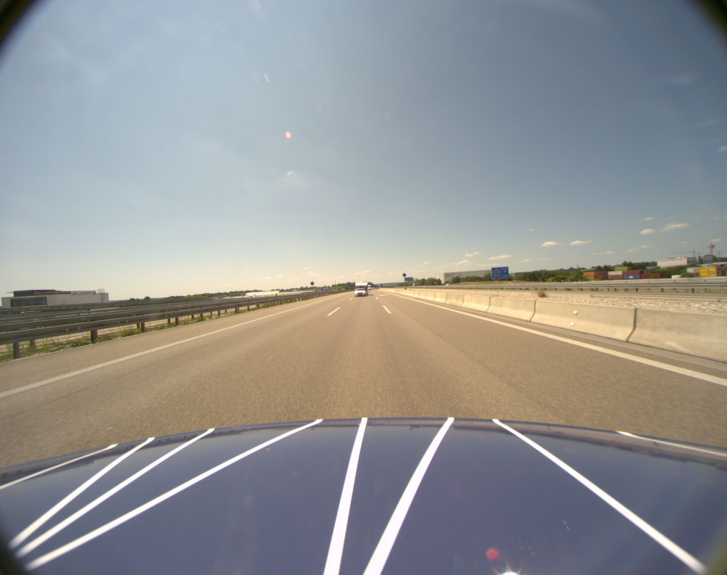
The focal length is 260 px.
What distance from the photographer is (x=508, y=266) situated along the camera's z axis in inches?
2970

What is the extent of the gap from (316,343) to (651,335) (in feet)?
26.3

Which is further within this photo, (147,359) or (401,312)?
(401,312)

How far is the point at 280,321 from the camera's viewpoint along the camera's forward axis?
13.4 metres

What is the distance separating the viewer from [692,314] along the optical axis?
5855 millimetres

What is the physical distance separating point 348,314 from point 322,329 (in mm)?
5612

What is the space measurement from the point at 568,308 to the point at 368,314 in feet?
30.2

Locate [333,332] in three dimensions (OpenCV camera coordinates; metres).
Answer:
(-1.17, 1.57, 9.44)

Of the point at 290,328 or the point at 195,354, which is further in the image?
the point at 290,328

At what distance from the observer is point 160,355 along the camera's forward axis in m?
7.01

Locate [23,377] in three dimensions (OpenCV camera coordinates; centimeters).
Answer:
(-739, 188, 552)

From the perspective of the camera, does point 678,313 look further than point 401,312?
No

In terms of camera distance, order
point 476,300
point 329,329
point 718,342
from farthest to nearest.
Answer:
point 476,300
point 329,329
point 718,342

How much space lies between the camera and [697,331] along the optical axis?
4746 mm

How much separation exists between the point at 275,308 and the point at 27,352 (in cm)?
1555

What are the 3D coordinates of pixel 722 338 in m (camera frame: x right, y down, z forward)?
(6.19, 0.82, 4.42)

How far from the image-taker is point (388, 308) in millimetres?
19000

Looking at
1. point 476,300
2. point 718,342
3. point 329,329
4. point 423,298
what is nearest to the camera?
point 718,342

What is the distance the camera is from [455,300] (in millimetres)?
17998

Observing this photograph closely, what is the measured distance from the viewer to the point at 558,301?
34.4 ft

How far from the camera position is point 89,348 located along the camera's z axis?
336 inches

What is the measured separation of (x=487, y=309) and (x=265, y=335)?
10618mm

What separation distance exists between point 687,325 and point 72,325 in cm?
1630
